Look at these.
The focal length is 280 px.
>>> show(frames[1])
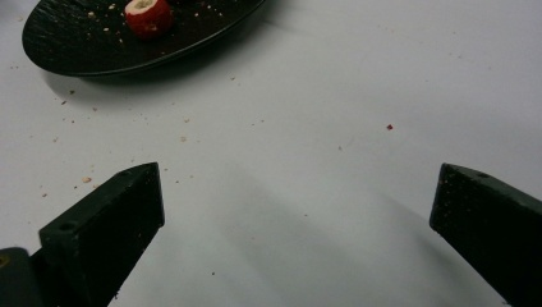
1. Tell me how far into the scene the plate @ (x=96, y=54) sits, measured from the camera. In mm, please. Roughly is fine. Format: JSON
{"answer_mm": 190}
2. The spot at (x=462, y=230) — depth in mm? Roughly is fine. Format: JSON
{"answer_mm": 76}
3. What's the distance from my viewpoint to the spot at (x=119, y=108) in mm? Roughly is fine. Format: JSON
{"answer_mm": 176}
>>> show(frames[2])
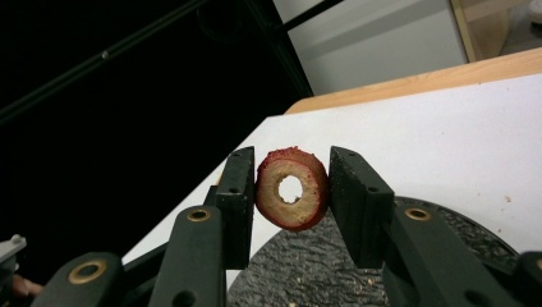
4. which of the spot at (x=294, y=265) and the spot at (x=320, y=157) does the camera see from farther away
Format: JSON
{"answer": "spot at (x=320, y=157)"}
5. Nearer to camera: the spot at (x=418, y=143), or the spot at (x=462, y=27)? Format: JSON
{"answer": "spot at (x=418, y=143)"}
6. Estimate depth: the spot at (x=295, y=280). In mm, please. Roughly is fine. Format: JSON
{"answer_mm": 220}
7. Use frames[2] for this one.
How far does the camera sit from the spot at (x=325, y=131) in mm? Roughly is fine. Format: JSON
{"answer_mm": 427}
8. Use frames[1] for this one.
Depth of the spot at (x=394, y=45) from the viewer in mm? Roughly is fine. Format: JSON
{"answer_mm": 165}
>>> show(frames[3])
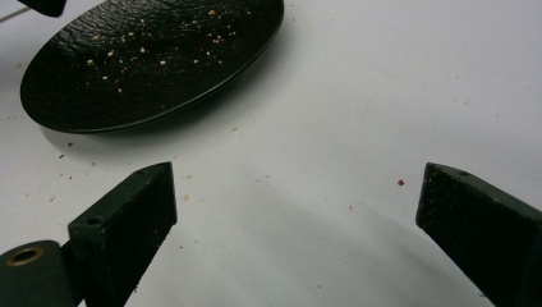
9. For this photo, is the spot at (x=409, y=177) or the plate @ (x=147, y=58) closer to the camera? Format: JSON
{"answer": "spot at (x=409, y=177)"}
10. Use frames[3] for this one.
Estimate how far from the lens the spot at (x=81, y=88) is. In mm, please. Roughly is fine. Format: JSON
{"answer_mm": 206}
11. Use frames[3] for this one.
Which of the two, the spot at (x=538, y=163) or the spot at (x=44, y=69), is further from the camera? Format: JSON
{"answer": "spot at (x=44, y=69)"}
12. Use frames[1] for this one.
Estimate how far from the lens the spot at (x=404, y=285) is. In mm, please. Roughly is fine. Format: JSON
{"answer_mm": 96}
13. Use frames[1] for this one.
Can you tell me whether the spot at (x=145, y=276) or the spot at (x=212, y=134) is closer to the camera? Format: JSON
{"answer": "spot at (x=145, y=276)"}
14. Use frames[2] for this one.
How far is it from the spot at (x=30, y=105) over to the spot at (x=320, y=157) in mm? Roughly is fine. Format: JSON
{"answer_mm": 1150}
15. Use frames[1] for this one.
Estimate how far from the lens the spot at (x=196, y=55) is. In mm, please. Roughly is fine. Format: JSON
{"answer_mm": 193}
